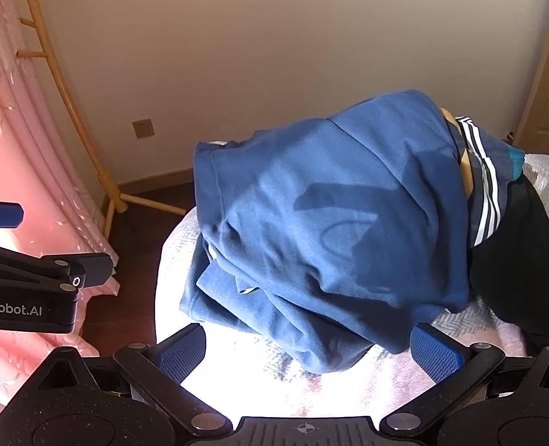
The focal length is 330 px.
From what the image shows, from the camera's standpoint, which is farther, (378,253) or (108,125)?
(108,125)

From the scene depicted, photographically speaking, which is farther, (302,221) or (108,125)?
(108,125)

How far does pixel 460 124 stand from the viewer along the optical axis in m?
0.454

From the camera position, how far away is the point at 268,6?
1132 millimetres

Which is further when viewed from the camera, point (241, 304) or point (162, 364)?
point (241, 304)

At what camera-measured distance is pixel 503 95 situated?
142.6cm

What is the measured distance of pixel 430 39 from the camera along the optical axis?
4.069 ft

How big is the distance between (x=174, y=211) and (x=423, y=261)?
4.117ft

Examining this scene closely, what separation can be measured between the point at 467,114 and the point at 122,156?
5.861 ft

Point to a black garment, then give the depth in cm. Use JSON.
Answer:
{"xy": [523, 259], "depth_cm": 43.4}

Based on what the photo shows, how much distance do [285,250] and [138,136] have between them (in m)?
1.316

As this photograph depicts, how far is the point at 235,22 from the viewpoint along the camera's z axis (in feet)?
3.817

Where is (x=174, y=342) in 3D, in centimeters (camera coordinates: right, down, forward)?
(-3.3, 3.8, 10.2)

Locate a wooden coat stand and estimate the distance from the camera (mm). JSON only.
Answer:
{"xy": [84, 139], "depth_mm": 1105}

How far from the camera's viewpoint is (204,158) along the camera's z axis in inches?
21.77

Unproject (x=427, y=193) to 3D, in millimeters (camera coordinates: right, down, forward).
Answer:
(194, -40, 395)

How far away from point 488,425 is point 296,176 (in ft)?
1.339

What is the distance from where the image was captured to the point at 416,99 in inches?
17.49

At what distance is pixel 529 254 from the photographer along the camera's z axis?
1.443 feet

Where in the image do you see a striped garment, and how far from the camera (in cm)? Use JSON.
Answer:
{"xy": [483, 188], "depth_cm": 40.2}
